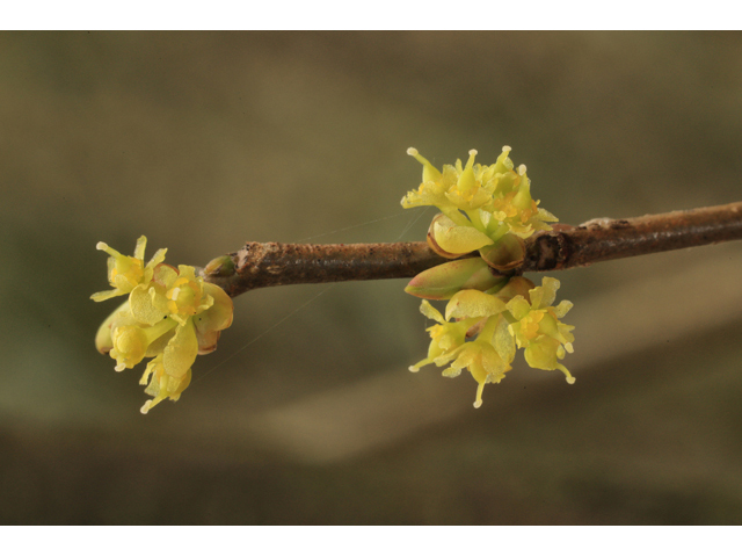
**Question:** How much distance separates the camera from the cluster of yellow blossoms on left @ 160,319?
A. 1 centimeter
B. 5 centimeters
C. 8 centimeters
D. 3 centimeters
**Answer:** B

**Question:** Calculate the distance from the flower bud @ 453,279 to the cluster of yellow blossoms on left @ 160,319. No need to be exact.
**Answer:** 2 centimeters

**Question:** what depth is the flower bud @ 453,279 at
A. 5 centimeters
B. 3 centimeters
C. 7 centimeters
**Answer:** A

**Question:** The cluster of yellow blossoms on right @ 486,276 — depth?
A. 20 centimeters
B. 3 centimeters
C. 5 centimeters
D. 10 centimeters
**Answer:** C

